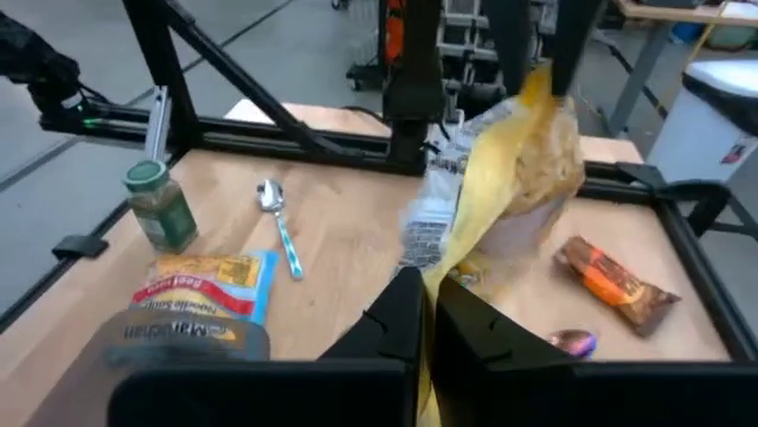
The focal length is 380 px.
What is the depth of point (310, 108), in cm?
74.0
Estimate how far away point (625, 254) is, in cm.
47.8
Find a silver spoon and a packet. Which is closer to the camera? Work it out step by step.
Silver spoon: at (269, 189), depth: about 53.1 cm
Packet: at (217, 286), depth: about 38.8 cm
Depths: 38.8 < 53.1
Closer to the camera: packet
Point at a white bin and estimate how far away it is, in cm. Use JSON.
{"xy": [706, 141], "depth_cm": 168.7}
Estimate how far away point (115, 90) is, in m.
2.494
